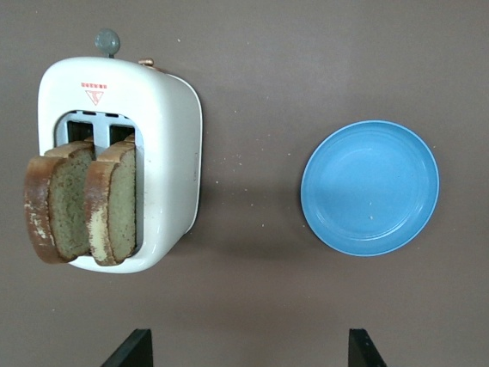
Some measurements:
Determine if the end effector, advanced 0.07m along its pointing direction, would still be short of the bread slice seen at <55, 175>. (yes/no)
yes

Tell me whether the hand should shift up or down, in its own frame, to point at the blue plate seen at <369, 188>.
up

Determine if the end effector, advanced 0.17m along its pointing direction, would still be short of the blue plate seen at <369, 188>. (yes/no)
yes

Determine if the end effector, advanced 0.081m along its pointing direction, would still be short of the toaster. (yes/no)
yes

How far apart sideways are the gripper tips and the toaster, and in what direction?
left 0.146m

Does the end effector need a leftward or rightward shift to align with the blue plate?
right

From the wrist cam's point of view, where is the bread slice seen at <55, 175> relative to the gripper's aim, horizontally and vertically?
left 0.169m, up 0.081m

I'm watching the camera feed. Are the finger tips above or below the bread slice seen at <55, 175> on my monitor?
below

